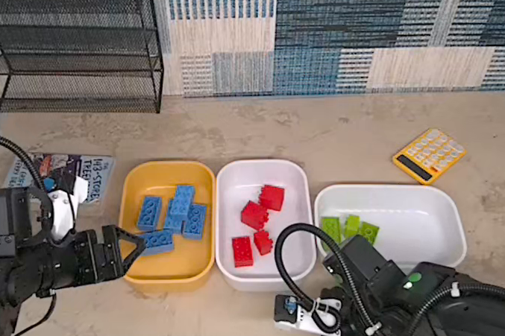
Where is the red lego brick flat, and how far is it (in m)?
(245, 249), 0.975 m
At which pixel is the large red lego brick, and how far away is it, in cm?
(256, 216), 101.7 cm
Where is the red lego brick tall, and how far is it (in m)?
(271, 197), 1.039 m
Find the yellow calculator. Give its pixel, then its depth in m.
(430, 153), 1.126 m
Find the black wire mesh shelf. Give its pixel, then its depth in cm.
(46, 28), 112.0 cm
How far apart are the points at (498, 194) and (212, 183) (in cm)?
54.6
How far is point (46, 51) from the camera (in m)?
1.163
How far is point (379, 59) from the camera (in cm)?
121.9
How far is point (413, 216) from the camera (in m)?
1.022
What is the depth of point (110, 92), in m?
1.259
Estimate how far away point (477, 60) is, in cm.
122.2
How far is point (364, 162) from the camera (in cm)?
111.9
